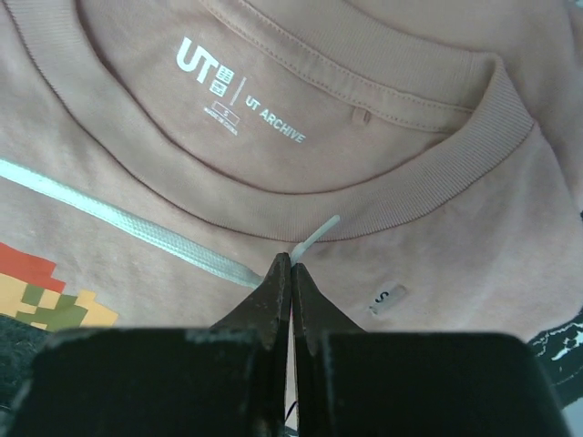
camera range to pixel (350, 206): 5.7 in
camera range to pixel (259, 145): 5.3 in
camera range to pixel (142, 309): 6.7 in
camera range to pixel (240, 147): 5.4 in
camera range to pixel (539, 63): 4.6 in
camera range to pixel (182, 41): 4.7 in
